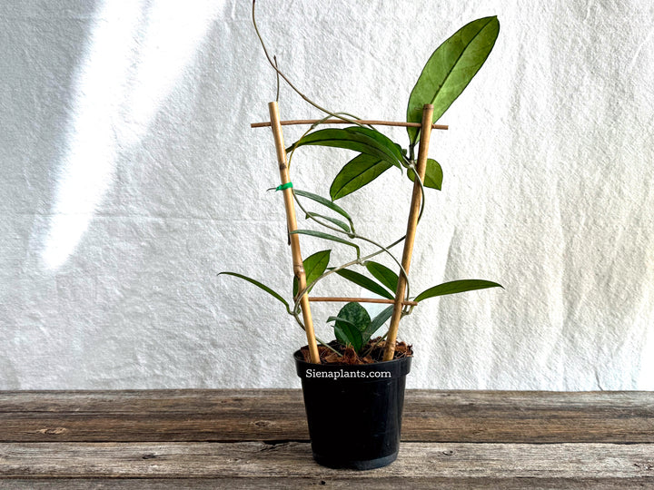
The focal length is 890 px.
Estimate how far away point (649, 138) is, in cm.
120.6
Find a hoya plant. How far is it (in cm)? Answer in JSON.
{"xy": [362, 174], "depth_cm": 96.8}
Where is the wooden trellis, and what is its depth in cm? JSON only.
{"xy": [293, 223], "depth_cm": 90.9}
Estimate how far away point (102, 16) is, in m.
1.205
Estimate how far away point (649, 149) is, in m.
1.207
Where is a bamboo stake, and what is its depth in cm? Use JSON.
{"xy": [292, 229], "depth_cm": 91.0}
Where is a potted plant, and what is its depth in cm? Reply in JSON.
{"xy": [355, 354], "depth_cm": 91.7}
